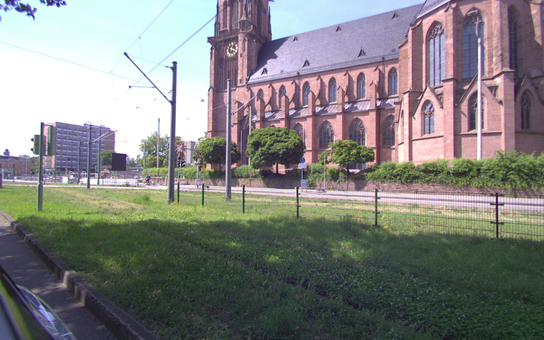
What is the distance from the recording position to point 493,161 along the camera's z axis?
23159mm

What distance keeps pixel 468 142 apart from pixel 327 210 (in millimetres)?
24827

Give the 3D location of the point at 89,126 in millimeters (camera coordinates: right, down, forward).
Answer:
(-20723, -4831, 32959)

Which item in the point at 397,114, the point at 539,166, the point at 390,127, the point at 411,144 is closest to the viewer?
the point at 539,166

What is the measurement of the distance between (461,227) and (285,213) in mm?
5794

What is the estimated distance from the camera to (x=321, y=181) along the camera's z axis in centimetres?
3299

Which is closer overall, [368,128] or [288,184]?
[288,184]

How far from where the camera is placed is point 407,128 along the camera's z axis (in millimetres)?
33807

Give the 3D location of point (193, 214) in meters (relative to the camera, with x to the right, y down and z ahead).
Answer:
(-2.83, 1.69, 10.80)

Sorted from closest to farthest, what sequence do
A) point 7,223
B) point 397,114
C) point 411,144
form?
point 7,223 < point 411,144 < point 397,114

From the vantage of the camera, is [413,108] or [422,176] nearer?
[422,176]

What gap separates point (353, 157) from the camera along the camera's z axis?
30.2 m

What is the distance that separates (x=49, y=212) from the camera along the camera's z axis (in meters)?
10.4

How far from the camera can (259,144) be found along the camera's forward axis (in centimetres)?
3687

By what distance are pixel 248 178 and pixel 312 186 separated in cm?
1057

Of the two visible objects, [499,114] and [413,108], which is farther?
[413,108]

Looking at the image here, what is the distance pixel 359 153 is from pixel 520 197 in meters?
13.6

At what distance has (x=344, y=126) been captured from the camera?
150 feet

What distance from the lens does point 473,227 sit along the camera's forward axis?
27.3 ft

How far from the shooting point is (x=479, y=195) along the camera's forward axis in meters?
23.6

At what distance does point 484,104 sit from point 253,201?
26259 millimetres

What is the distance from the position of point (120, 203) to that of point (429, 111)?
3219 cm

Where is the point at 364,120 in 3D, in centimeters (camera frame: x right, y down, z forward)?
(1518, -732, 4423)
